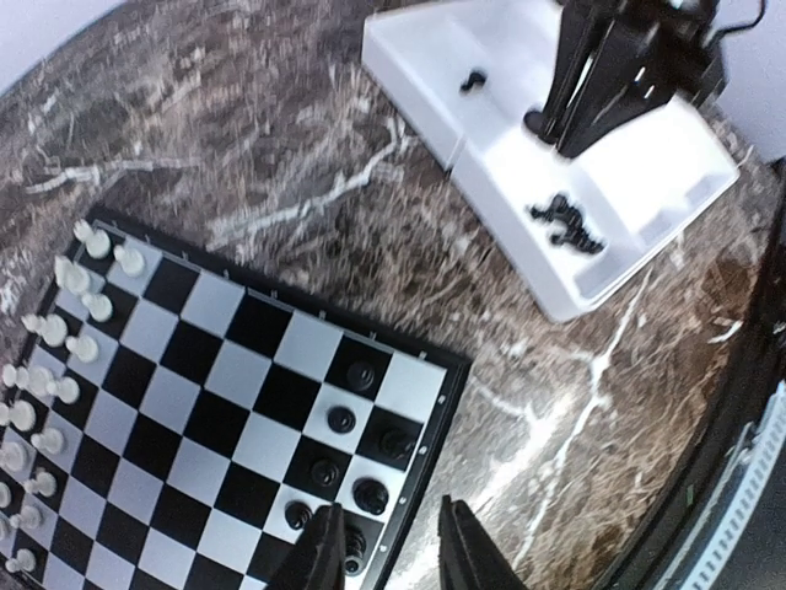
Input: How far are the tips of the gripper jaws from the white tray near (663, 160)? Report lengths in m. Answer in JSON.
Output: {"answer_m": 0.406}
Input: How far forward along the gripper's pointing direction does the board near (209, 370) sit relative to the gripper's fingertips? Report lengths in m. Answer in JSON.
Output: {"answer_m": 0.130}
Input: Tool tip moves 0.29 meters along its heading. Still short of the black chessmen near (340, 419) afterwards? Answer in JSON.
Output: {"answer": false}
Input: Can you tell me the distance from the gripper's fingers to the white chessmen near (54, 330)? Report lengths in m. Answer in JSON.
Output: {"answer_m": 0.250}
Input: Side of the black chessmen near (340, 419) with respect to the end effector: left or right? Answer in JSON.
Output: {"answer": "left"}
